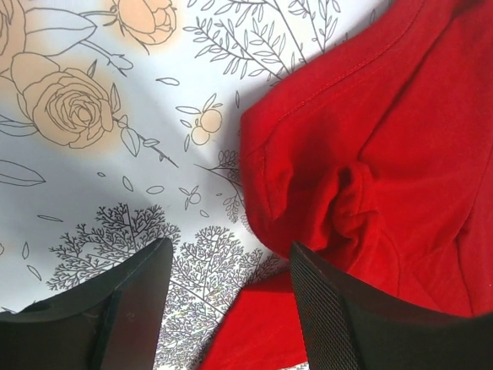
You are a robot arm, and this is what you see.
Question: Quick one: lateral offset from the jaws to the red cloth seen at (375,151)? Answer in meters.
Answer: 0.081 m to the right

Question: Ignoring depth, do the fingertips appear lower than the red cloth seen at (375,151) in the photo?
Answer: yes

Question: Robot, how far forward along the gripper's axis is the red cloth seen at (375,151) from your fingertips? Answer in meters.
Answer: 0.058 m

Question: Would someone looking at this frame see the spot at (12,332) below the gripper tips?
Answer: yes

